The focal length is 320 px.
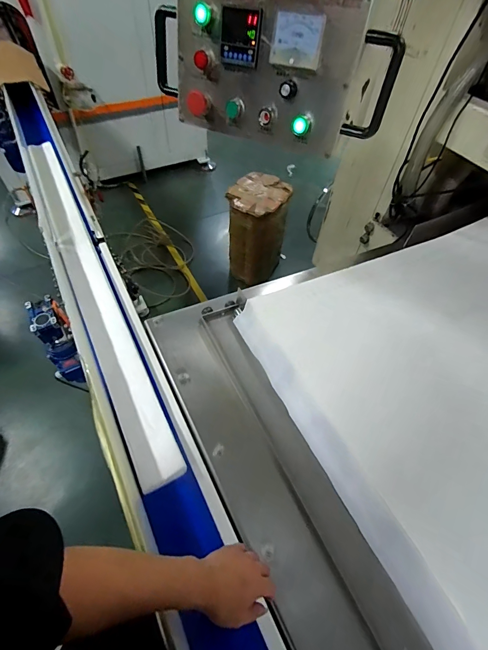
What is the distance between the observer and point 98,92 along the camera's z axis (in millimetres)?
1956

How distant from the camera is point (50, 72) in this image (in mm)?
1790

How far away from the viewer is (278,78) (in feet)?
1.82

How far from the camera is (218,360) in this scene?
81.3cm

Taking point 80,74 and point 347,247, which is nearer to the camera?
point 347,247

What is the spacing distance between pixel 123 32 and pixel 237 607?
2.58 meters

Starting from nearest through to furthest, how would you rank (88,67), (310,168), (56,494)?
(56,494), (88,67), (310,168)

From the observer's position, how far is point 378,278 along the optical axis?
100.7cm

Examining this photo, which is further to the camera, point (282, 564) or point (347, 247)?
point (347, 247)

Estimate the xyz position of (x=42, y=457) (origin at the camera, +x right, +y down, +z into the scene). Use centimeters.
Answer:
(-83.5, 54.8, 134.7)

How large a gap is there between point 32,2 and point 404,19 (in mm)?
1780

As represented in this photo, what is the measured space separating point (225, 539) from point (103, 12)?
2.48m

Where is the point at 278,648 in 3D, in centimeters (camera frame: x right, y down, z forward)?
(5.4, 50.1, 50.3)

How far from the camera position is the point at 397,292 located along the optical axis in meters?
1.00

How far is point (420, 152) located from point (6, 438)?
189.2 centimetres

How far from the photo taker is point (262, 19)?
515 millimetres

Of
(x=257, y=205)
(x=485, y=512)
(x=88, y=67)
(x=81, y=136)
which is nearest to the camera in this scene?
(x=485, y=512)

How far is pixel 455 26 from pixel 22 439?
1999 millimetres

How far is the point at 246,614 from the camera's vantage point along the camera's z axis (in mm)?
448

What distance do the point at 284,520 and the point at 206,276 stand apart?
64.63 inches

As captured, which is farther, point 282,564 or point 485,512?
point 485,512

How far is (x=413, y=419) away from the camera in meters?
0.87

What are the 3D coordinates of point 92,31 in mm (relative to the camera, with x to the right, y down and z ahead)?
(-823, -1597, 1764)
